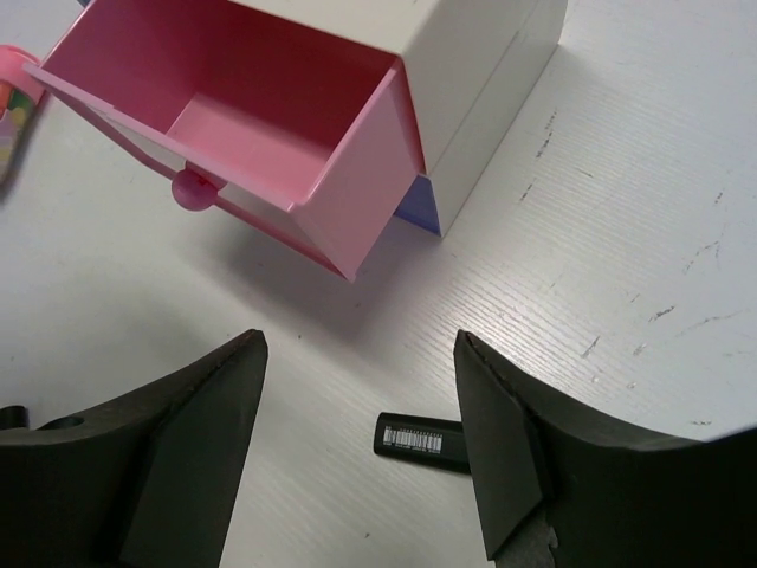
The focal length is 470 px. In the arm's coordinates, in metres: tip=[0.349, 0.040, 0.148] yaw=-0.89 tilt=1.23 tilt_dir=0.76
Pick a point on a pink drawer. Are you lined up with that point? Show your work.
Pink drawer: at (272, 130)
Going straight down, the gripper lands at: (412, 392)
Error right in the picture ~ -0.061 m
Error up in the picture ~ 0.125 m
Picture right, in the arm's axes = (cos(yaw), sin(yaw)) = (cos(-0.89), sin(-0.89)) = (0.629, -0.777)
Picture up, in the arm's axes = (-sin(yaw), cos(yaw)) = (0.777, 0.629)
Move = error right * picture right + error up * picture up = -0.061 * (0.629, -0.777) + 0.125 * (0.777, 0.629) = (0.059, 0.126) m
Goal = tip + move = (0.349, 0.040) + (0.059, 0.126) = (0.408, 0.166) m
Distance to move = sqrt(0.059**2 + 0.126**2) = 0.139 m
Lined up (within 0.02 m)? 0.139 >= 0.02, so no
